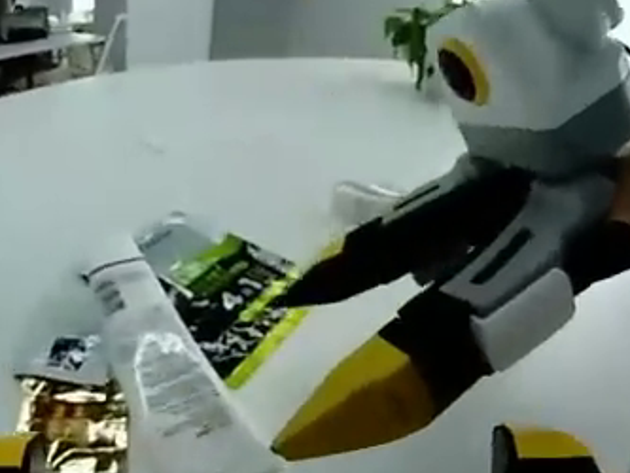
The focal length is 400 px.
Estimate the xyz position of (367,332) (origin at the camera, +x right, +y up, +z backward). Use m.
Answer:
(0.037, -0.064, -0.266)

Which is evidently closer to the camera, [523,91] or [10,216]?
[523,91]

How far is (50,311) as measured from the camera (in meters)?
0.226

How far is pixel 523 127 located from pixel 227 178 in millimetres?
353

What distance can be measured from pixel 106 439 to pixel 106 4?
3.123 meters

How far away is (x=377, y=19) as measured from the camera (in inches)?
101.38

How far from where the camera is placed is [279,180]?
444 millimetres

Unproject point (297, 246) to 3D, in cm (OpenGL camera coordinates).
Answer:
(-1.4, -0.9, -33.8)

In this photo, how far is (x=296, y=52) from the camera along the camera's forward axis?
10.049ft

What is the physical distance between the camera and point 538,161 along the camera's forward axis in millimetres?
123

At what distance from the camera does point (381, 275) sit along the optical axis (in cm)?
18.5

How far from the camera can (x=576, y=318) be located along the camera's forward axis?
0.313 m

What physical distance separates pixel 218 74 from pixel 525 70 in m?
0.964

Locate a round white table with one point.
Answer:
[277,137]

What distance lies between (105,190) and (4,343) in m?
0.216

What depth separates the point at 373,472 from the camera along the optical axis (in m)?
0.179

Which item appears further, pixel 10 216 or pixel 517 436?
pixel 10 216

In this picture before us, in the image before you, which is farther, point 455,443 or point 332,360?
point 332,360
